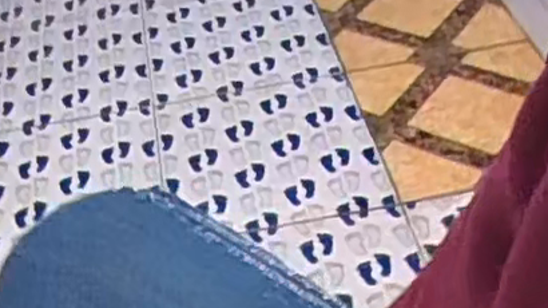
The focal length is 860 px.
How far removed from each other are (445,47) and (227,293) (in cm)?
97.5

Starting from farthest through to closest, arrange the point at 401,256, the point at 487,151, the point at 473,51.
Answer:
1. the point at 473,51
2. the point at 487,151
3. the point at 401,256

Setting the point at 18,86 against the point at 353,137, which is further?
the point at 18,86

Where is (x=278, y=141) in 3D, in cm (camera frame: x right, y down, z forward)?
(0.7, -1.8, 121.6)

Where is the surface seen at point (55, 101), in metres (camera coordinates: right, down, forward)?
(-0.340, -0.082, 1.323)

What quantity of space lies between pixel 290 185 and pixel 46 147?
0.376 m

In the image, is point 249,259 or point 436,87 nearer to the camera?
point 249,259

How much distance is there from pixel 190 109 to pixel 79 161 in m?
0.181

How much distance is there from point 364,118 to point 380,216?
18.3 centimetres

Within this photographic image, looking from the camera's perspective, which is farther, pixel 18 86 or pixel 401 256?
pixel 18 86

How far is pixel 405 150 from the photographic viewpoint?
1.150 meters

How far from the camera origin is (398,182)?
1.122m

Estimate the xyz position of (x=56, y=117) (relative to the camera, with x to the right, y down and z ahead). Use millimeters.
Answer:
(-329, -56, 1291)

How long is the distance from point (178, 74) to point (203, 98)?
0.288ft

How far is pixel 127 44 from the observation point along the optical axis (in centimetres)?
144.0

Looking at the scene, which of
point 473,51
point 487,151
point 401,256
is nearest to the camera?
point 401,256

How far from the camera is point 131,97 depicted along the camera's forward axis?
132.6cm

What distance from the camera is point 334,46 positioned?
1394 millimetres

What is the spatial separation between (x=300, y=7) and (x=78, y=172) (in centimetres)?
50.3

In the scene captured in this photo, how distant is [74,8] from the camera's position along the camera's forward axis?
150.9cm

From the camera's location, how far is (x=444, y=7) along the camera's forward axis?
143.2 cm

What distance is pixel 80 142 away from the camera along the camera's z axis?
1247 millimetres

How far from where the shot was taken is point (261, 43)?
1397mm
